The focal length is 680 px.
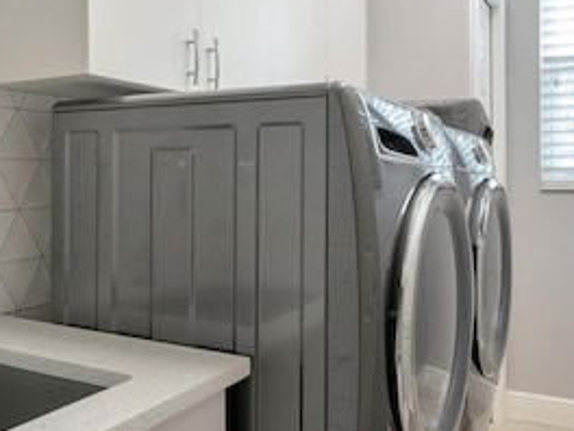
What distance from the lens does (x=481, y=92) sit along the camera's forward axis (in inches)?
121

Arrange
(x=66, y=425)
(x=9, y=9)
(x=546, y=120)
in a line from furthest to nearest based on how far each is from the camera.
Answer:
1. (x=546, y=120)
2. (x=9, y=9)
3. (x=66, y=425)

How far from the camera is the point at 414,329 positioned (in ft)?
3.93

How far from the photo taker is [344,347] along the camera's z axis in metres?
1.10

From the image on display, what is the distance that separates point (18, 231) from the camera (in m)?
1.52

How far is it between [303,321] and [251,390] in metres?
0.17

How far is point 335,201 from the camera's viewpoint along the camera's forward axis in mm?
1108

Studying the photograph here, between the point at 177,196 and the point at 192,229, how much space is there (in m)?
0.07

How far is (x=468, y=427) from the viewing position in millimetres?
1807

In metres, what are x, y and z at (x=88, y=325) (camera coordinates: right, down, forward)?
(-0.43, 0.24, 1.42)

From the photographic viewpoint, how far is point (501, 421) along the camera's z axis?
3.35 metres

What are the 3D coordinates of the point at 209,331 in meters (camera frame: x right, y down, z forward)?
(-0.15, 0.22, 1.25)

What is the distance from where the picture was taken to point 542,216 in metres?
3.35

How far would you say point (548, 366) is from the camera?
336cm

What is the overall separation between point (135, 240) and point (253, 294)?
0.30 m

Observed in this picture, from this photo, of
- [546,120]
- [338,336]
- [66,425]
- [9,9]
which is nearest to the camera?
[66,425]

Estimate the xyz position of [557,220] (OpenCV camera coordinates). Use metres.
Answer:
(1.29, 0.03, 3.32)

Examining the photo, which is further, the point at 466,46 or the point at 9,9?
the point at 466,46

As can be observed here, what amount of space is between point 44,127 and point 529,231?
2.53m

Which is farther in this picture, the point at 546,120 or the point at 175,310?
the point at 546,120

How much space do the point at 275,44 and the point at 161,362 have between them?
1.13 meters

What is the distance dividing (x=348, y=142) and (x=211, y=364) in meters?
0.43
